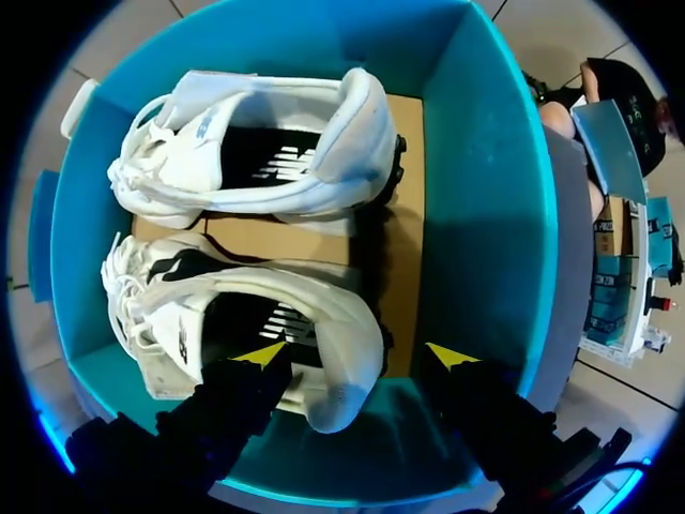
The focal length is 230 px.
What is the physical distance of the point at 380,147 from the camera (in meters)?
0.085

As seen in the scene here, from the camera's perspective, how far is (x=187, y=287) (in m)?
0.090

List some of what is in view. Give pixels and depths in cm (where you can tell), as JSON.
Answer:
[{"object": "white mesh shoe", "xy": [333, 311]}, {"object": "shoebox", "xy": [487, 214], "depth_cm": 9.7}]

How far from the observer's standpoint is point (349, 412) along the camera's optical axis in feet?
0.226

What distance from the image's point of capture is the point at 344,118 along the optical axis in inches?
2.61

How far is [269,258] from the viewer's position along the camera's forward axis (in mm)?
188

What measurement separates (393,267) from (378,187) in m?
0.090

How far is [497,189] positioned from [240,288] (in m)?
0.133

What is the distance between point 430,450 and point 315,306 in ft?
0.382

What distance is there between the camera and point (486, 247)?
0.322 ft

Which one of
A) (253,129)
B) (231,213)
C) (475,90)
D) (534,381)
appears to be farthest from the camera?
(231,213)

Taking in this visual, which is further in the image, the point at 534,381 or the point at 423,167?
the point at 423,167

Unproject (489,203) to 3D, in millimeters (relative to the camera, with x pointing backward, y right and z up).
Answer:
(-94, 65, 29)

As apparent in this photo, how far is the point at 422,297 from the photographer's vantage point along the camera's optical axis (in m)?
0.187

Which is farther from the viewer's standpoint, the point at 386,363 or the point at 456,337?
the point at 386,363

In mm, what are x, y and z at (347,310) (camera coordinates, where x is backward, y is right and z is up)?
(-111, -5, -23)

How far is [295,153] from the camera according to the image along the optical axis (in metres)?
0.142

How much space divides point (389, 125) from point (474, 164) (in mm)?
57
